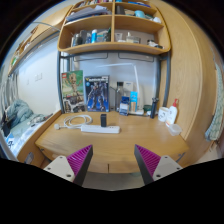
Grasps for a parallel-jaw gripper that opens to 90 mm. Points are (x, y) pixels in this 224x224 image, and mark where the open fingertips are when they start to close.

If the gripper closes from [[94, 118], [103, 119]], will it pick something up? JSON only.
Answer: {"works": false, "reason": "finger_hits_object"}

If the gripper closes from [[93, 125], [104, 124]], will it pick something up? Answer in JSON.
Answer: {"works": false, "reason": "misses"}

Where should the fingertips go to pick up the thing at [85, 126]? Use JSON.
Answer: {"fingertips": [[98, 120], [108, 121]]}

